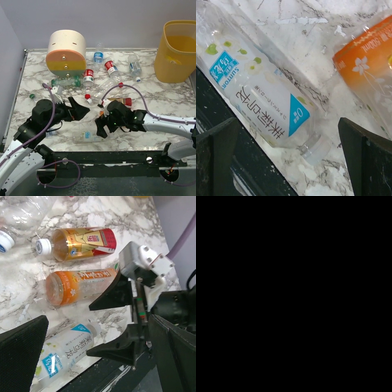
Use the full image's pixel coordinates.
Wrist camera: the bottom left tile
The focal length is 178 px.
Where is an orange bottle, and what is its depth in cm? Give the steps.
Position in the image: (79, 283)
Endpoints: (80, 270), (82, 299)
Apparent size = √((82 − 80)² + (299 − 270)²) = 29 px
Physical size ≈ 5.6 cm
Depth = focal length × physical size / apparent size = 178 × 5.6 / 29 = 34.4 cm
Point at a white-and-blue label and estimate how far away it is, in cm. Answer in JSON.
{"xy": [62, 353], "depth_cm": 28.8}
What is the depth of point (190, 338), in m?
0.09
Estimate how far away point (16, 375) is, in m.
0.10
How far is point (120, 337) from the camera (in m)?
0.24
